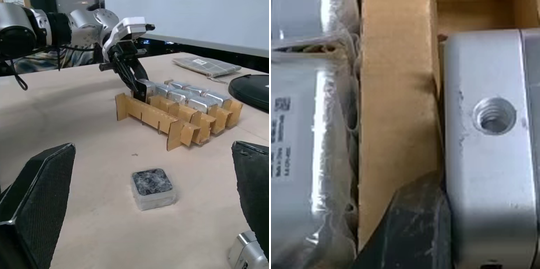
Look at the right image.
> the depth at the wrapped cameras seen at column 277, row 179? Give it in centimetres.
That's 10.2 cm.
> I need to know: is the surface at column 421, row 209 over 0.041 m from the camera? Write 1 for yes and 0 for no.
1
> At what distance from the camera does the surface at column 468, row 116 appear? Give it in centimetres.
That's 8.7 cm.
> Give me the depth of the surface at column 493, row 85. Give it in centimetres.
About 8.9 cm.
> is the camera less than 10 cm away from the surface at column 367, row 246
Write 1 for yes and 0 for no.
1
